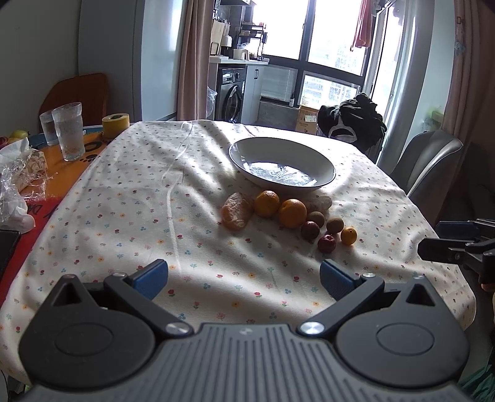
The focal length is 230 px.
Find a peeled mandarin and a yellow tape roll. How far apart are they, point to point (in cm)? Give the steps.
Peeled mandarin: at (237, 211), depth ~ 31.4 cm
Yellow tape roll: at (115, 121), depth ~ 51.0 cm
Difference in the image plane ~ 40.3 cm
Depth difference = 51.0 - 31.4 = 19.6 cm
Total distance = sqrt(difference in the image plane**2 + depth difference**2) = sqrt(40.3**2 + 19.6**2) = 44.8 cm
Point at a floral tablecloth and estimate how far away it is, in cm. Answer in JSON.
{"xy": [124, 216], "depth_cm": 29.4}
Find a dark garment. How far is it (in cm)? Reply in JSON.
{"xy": [353, 121], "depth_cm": 120.5}
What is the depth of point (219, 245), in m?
0.28
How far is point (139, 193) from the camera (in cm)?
33.9
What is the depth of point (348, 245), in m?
0.31
